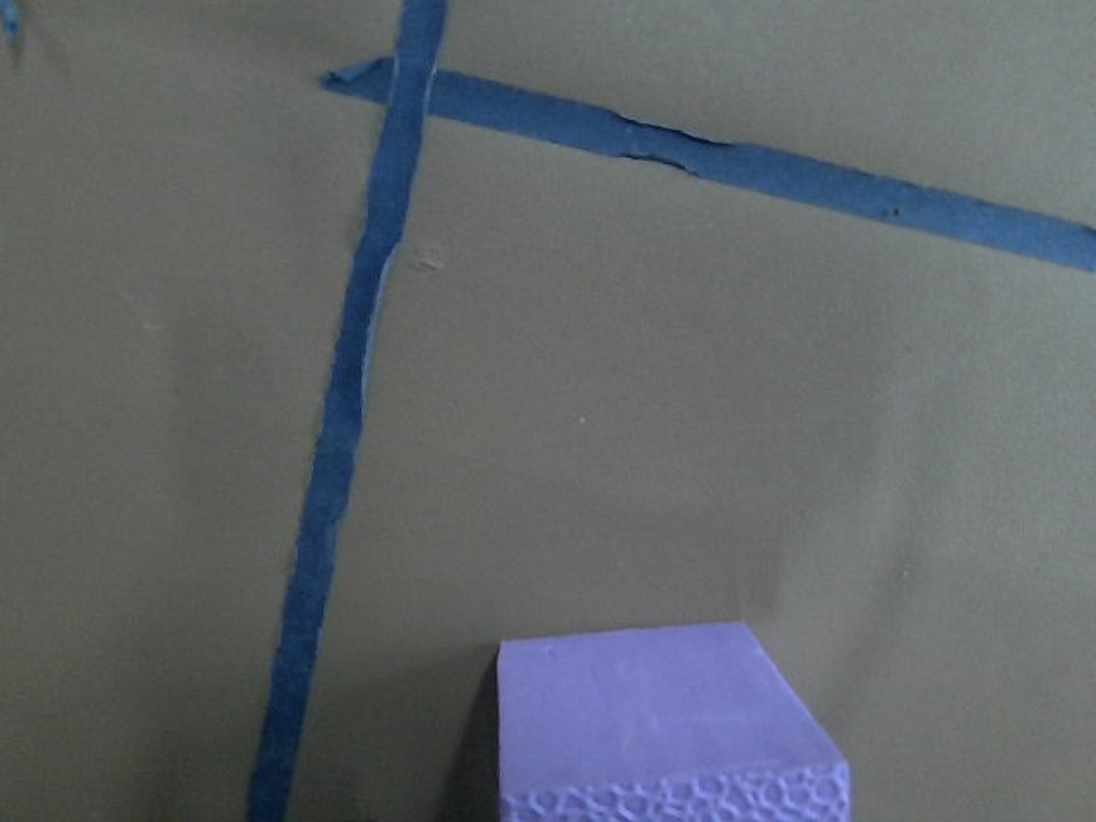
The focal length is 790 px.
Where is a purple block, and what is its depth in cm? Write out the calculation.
Pixel: (660, 723)
Edges: (500, 722), (816, 722)
Size in the image = 816 − 500 = 316 px
Physical size ≈ 6.0 cm
Distance from the camera = focal length × physical size ÷ size in the image = 790 × 6.0 ÷ 316 = 15.0 cm
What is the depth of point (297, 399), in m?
0.181
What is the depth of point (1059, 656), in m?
0.201
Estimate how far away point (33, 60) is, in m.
0.167
